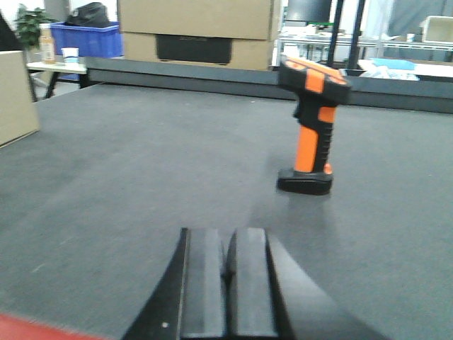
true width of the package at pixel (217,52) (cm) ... 8.5
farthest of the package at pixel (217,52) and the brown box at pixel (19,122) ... package
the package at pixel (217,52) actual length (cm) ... 47.4
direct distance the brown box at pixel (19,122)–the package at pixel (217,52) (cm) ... 62.4
